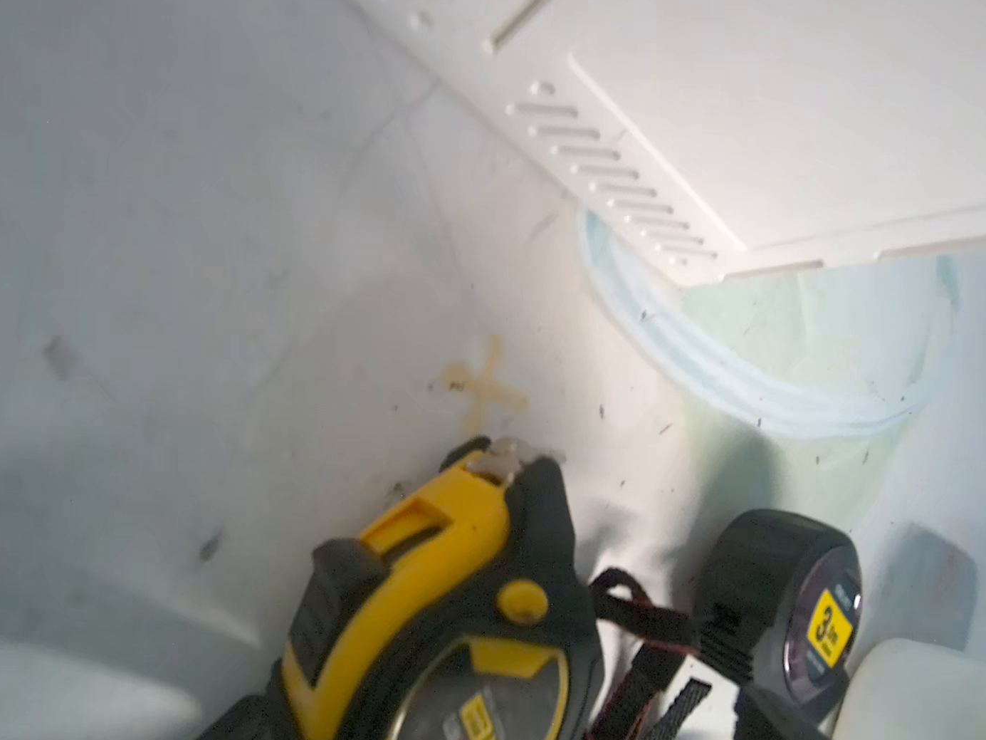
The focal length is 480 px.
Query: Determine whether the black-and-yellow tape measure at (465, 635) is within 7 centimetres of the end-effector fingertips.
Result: Yes
